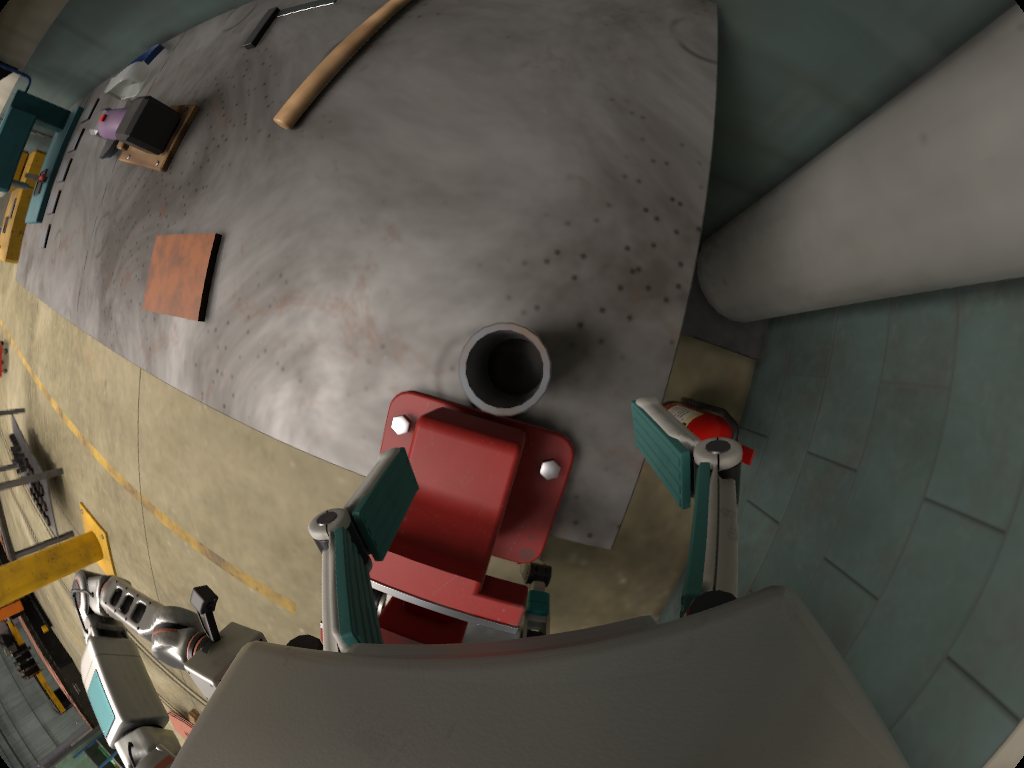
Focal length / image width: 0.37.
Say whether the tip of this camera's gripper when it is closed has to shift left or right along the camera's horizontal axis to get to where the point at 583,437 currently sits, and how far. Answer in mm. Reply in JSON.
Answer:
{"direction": "right", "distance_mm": 59}

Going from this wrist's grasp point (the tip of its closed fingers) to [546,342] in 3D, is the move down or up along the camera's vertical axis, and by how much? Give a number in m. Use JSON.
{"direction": "up", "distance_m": 0.069}

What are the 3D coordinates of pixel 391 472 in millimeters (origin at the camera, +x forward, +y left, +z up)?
(159, 53, -39)

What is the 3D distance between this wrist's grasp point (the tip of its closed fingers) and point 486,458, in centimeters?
9.9

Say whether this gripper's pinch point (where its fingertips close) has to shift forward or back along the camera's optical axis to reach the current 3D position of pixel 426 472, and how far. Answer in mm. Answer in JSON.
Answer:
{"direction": "forward", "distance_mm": 97}

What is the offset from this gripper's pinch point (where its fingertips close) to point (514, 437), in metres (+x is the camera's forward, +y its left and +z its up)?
(0.113, 0.002, -0.006)

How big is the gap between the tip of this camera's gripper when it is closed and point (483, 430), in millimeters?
111

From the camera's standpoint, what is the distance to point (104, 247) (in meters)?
0.385

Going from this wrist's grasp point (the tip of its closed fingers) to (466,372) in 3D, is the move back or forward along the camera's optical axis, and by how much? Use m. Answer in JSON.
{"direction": "forward", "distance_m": 0.076}

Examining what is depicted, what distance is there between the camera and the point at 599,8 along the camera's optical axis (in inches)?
11.51

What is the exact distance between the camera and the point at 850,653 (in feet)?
1.229

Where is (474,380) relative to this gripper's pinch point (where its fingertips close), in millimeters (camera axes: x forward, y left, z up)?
(96, 30, 36)

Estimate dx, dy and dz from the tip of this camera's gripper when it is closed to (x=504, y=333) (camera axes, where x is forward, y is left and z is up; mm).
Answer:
(100, 9, 69)

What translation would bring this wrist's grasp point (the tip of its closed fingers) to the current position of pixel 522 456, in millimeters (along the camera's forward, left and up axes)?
(150, -5, -28)

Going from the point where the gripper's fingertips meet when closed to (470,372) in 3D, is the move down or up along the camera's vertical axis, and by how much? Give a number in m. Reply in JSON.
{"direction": "up", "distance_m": 0.041}

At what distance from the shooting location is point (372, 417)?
1.131ft

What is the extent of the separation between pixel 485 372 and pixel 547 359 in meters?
0.094

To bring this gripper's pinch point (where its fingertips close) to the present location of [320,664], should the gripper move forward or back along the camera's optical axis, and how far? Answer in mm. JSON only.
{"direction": "back", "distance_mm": 126}

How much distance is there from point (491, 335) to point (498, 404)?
1.85 inches

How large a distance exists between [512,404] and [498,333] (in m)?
0.050
